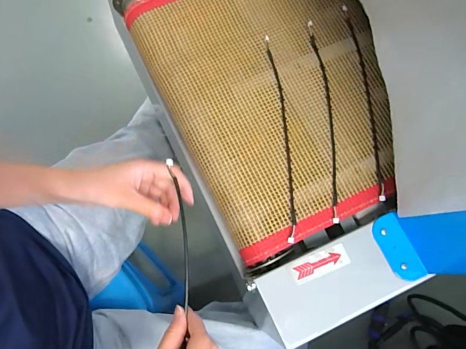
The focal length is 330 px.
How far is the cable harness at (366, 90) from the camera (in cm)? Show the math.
Edges: (347, 7), (385, 200)
True span ~ 26.4 cm
Span in the image = sqrt((385 - 347)**2 + (200 - 7)**2) = 197 px
Distance = focal length * true span / span in the image = 330 * 26.4 / 197 = 44.2 cm
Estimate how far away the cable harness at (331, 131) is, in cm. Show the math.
Edges: (313, 23), (338, 224)
True span ~ 26.7 cm
Span in the image = sqrt((338 - 313)**2 + (224 - 23)**2) = 203 px
Distance = focal length * true span / span in the image = 330 * 26.7 / 203 = 43.4 cm
